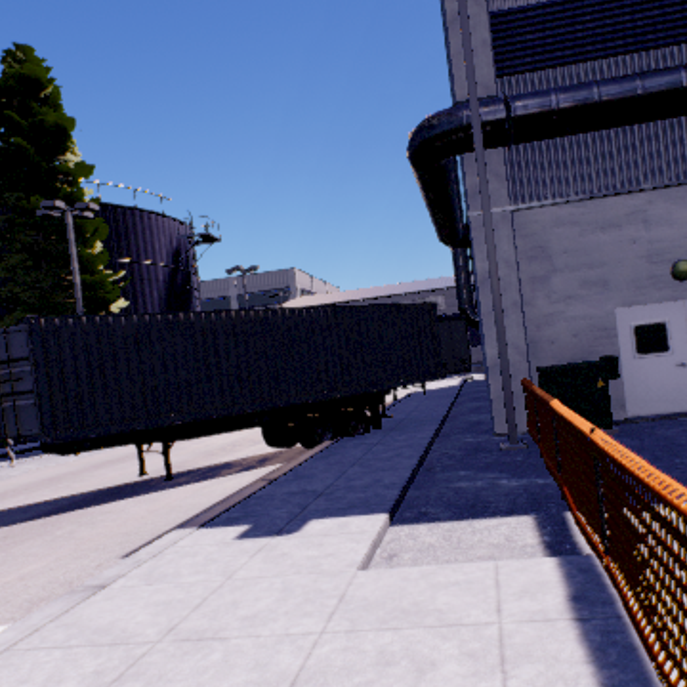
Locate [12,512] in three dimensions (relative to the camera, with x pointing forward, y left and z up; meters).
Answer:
(12.84, 6.64, -3.46)

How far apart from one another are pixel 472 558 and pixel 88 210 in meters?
25.5

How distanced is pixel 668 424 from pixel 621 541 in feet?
31.0

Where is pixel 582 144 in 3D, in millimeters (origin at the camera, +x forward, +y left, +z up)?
(13483, -5412, 4441)

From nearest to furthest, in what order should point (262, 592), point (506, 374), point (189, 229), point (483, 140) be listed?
point (262, 592), point (506, 374), point (483, 140), point (189, 229)

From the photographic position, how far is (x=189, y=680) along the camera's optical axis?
386 centimetres

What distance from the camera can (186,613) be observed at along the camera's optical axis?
16.5ft

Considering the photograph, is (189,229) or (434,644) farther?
(189,229)

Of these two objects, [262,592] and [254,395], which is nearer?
[262,592]

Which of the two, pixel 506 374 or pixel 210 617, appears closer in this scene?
pixel 210 617

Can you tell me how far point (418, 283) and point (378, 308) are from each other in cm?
5298

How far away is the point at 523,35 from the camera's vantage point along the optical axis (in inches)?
544

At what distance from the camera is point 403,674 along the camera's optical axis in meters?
3.51

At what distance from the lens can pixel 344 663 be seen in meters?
3.76

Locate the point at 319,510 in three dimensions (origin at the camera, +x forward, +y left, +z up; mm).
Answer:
(8072, 283, -2234)

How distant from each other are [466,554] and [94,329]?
31.4 ft

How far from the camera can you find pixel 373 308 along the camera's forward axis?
17.2m

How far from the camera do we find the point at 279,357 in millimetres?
15262

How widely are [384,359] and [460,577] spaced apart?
12.4 m

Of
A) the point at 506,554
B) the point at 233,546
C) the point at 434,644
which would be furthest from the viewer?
the point at 233,546

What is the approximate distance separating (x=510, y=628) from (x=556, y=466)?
443cm

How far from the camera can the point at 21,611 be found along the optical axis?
6.51 metres

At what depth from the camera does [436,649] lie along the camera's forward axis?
3749 mm
